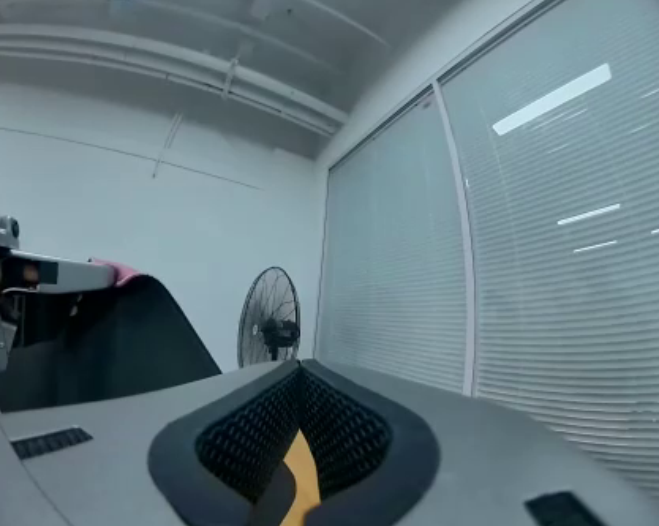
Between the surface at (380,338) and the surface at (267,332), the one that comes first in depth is the surface at (380,338).
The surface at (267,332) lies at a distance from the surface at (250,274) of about 0.51m.
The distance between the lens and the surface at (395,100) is 1.25m.
